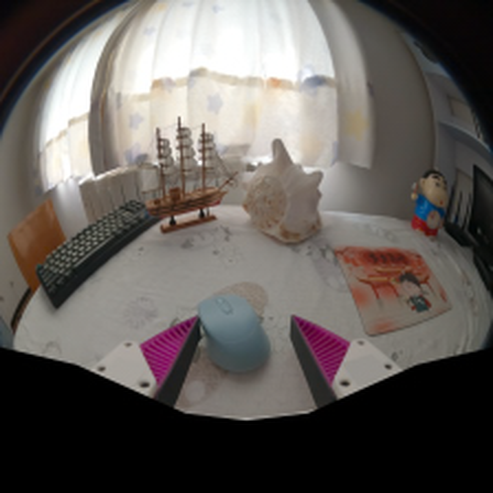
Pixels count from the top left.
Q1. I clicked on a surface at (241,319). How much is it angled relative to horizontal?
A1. roughly 8°

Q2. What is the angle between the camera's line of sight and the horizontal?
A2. roughly 34°

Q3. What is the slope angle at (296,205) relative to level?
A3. roughly 74°

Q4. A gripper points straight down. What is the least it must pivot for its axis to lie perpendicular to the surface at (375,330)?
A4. roughly 0°

